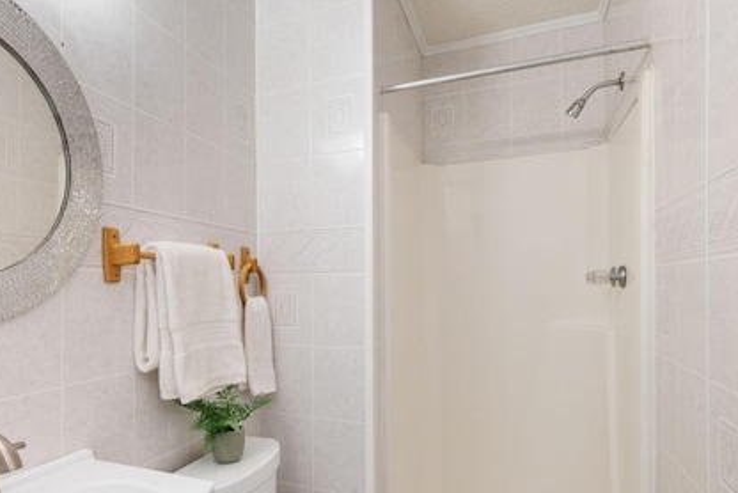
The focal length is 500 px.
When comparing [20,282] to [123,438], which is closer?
[20,282]

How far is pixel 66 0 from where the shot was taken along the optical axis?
1015 mm

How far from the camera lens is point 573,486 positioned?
2.16 m

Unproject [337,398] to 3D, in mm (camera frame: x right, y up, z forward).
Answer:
(-104, -486, 1569)

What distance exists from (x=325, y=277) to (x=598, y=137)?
1384 millimetres

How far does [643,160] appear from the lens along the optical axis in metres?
1.46

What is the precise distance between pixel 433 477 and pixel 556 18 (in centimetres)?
206

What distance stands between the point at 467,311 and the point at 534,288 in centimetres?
30

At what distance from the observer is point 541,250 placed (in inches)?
91.1

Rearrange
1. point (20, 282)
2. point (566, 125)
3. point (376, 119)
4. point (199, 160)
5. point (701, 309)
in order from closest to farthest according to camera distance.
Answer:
point (20, 282)
point (701, 309)
point (199, 160)
point (376, 119)
point (566, 125)

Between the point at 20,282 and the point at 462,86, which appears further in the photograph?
the point at 462,86

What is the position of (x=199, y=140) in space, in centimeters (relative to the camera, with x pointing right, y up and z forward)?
(-49, 30, 141)

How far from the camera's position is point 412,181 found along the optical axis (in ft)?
7.17

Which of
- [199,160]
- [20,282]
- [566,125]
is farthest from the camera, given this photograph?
[566,125]

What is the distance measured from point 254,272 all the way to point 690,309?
3.75ft

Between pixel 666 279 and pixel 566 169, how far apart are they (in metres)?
1.10

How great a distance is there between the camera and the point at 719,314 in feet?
3.10

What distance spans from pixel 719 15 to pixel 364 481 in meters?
1.38

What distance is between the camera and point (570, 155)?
231 cm

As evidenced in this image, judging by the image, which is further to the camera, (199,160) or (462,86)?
(462,86)

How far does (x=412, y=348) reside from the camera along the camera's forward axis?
2.05 metres

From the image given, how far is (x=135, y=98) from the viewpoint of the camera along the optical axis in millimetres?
1178

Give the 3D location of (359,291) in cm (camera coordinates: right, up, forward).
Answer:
(-4, -15, 158)
